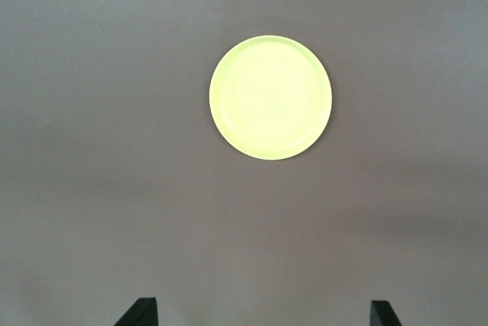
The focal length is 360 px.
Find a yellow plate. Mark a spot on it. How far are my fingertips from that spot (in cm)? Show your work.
Where the fingertips would meet: pixel (267, 309), depth ≈ 16.4 cm
Yellow plate: pixel (271, 97), depth ≈ 56.1 cm
Ahead = object depth - fingertip depth = 56.1 - 16.4 = 39.7 cm
Right of the fingertips ≈ -2.0 cm
Down from the fingertips ≈ -18.4 cm
Straight-line distance = √(ahead² + right² + down²) = √(39.7² + (-2.0)² + (-18.4)²) = 43.8 cm
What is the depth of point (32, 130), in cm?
58.6
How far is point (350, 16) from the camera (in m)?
0.526
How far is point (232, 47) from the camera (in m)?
0.542
